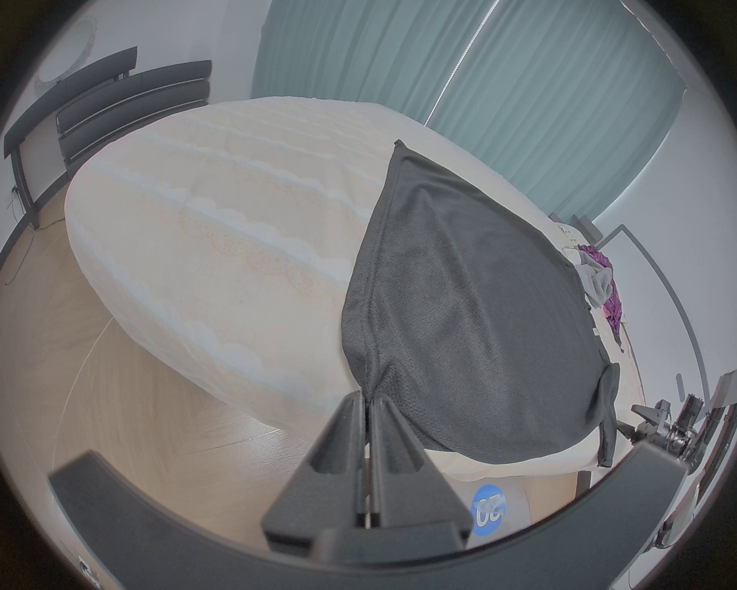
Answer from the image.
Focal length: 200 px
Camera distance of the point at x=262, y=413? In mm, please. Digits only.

110

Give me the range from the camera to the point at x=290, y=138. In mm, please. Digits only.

218

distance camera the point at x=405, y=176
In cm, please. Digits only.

24.2

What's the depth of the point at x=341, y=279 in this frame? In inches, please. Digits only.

4.9

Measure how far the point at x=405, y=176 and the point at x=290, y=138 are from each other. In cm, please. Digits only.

16.7

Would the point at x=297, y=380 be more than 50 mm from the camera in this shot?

Yep

